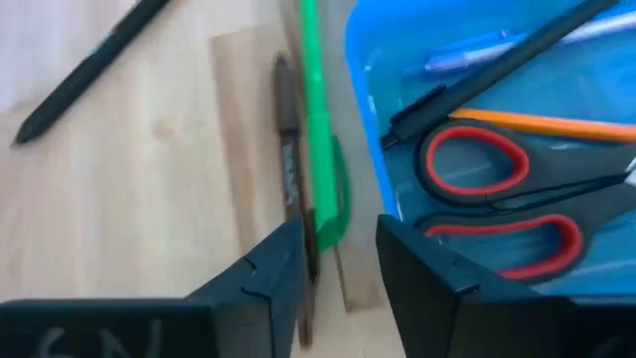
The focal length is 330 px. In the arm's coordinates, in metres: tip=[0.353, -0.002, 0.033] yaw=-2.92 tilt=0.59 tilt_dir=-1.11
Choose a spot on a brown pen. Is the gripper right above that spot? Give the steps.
Brown pen: pixel (291, 170)
Where the gripper would land: (353, 238)
Gap right in the image ≈ -0.030 m
Gap up in the image ≈ 0.032 m
Image right, in the arm's axes = (cos(yaw), sin(yaw)) = (cos(-2.92), sin(-2.92)) = (-0.976, -0.220)
Image up, in the arm's axes = (-sin(yaw), cos(yaw)) = (0.220, -0.976)
Move = gap right × image right + gap up × image up = -0.030 × (-0.976, -0.220) + 0.032 × (0.220, -0.976) = (0.036, -0.025) m
New position = tip + move = (0.353, -0.002) + (0.036, -0.025) = (0.389, -0.027) m
Distance to move = √(0.036² + (-0.025)²) = 0.044 m
Lined up (within 0.02 m)? 0.044 ≥ 0.02, so no
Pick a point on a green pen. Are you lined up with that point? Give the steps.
Green pen: pixel (320, 139)
Where the gripper would land: (353, 238)
Gap right in the image ≈ -0.014 m
Gap up in the image ≈ 0.045 m
Image right, in the arm's axes = (cos(yaw), sin(yaw)) = (cos(-2.92), sin(-2.92)) = (-0.976, -0.220)
Image up, in the arm's axes = (-sin(yaw), cos(yaw)) = (0.220, -0.976)
Move = gap right × image right + gap up × image up = -0.014 × (-0.976, -0.220) + 0.045 × (0.220, -0.976) = (0.024, -0.041) m
New position = tip + move = (0.353, -0.002) + (0.024, -0.041) = (0.377, -0.043) m
Distance to move = √(0.024² + (-0.041)²) = 0.048 m
Lined up (within 0.02 m)? 0.048 ≥ 0.02, so no
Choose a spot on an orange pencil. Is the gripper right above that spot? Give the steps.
Orange pencil: pixel (552, 123)
Where the gripper would land: (353, 238)
Gap right in the image ≈ 0.087 m
Gap up in the image ≈ 0.048 m
Image right, in the arm's axes = (cos(yaw), sin(yaw)) = (cos(-2.92), sin(-2.92)) = (-0.976, -0.220)
Image up, in the arm's axes = (-sin(yaw), cos(yaw)) = (0.220, -0.976)
Move = gap right × image right + gap up × image up = 0.087 × (-0.976, -0.220) + 0.048 × (0.220, -0.976) = (-0.074, -0.066) m
New position = tip + move = (0.353, -0.002) + (-0.074, -0.066) = (0.279, -0.068) m
Distance to move = √((-0.074)² + (-0.066)²) = 0.099 m
Lined up (within 0.02 m)? 0.099 ≥ 0.02, so no
